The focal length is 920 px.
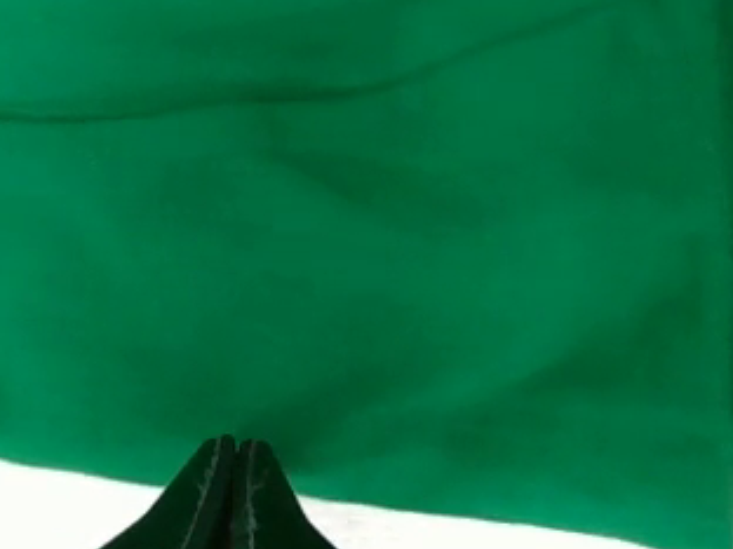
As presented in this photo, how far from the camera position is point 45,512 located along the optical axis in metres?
0.183

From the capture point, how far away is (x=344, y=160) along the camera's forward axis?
0.144 metres

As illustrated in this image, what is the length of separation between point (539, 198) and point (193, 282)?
0.183 ft

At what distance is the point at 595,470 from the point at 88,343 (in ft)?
0.295

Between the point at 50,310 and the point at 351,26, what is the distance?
2.68 inches

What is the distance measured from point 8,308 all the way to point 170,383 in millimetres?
31

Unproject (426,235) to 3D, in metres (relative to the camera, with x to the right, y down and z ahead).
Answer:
(0.009, -0.006, 0.147)

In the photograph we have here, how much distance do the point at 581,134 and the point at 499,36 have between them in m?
0.019

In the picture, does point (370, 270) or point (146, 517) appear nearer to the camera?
point (146, 517)

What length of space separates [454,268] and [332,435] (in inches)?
1.44

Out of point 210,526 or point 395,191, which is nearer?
point 210,526

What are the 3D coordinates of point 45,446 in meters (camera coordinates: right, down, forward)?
(-0.060, 0.032, 0.164)

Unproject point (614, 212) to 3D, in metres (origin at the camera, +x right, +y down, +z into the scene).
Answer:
(0.037, -0.009, 0.143)

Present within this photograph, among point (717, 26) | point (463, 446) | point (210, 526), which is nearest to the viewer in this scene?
point (210, 526)

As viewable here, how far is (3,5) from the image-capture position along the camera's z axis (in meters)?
0.137

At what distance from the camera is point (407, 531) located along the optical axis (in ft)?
0.588

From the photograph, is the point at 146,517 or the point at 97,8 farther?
the point at 97,8

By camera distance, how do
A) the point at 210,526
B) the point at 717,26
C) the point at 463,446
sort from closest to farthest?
the point at 210,526 → the point at 717,26 → the point at 463,446

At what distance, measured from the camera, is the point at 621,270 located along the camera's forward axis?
0.145m

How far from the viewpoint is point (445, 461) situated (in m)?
0.162

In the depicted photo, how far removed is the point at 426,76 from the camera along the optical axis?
0.140 m

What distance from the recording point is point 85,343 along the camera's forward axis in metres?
0.155

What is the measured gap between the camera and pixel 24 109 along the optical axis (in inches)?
5.59
